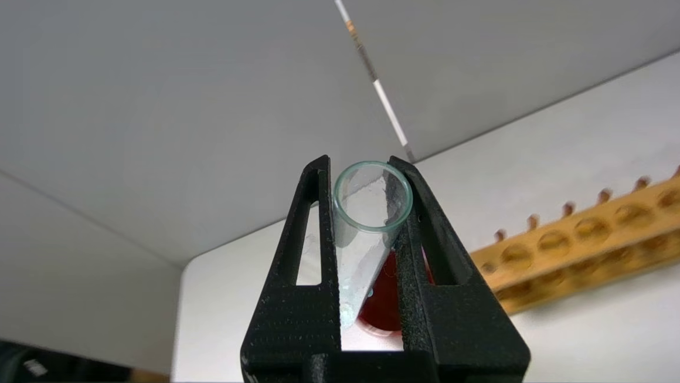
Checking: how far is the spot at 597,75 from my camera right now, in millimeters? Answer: 455
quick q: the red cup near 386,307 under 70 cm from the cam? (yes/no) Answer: Yes.
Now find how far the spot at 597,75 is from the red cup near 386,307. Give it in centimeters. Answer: 37.1
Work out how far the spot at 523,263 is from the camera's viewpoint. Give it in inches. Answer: 12.2
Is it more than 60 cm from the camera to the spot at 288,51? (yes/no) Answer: No.
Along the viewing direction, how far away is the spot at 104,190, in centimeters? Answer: 45.7
